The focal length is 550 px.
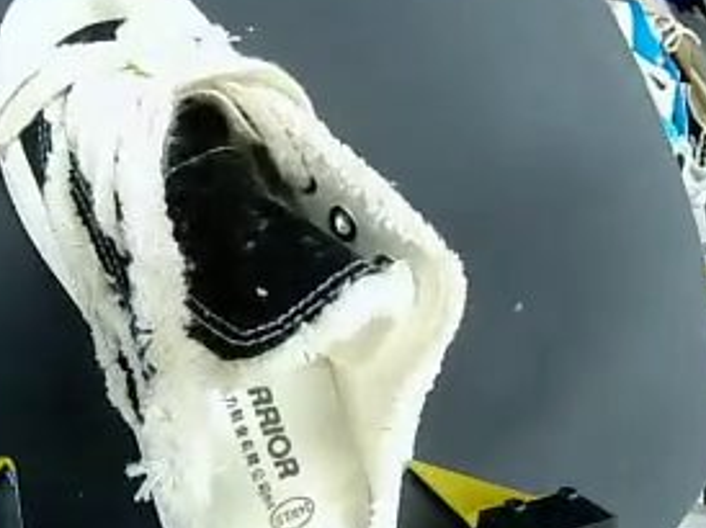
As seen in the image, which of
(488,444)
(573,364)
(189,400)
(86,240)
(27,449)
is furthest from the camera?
(573,364)

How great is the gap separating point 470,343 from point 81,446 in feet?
0.614

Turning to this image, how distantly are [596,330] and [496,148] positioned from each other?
0.444ft

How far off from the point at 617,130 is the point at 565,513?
0.422 metres

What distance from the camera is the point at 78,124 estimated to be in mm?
127

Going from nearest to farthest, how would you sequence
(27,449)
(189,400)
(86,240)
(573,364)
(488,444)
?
(189,400), (86,240), (27,449), (488,444), (573,364)

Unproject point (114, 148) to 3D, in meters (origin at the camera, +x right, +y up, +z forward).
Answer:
(-0.056, 0.028, 0.119)

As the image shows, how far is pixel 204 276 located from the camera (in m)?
0.109

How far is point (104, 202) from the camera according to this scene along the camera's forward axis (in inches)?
4.64

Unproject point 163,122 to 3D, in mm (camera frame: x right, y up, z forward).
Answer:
(-45, 35, 124)

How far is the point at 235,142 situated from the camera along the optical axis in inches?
5.64

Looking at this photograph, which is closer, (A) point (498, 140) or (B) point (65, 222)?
(B) point (65, 222)

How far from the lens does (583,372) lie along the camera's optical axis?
32.0cm

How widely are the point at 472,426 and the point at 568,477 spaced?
0.313 feet

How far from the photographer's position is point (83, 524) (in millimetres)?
161

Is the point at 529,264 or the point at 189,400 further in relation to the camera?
the point at 529,264

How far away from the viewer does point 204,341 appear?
0.333 feet

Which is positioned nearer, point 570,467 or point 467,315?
point 467,315

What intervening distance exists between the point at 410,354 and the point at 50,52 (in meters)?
0.135

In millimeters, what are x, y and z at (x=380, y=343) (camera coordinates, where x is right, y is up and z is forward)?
(8, -21, 147)

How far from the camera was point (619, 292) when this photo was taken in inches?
14.21

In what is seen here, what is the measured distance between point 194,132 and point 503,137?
0.762 feet

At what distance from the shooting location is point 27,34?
144 millimetres
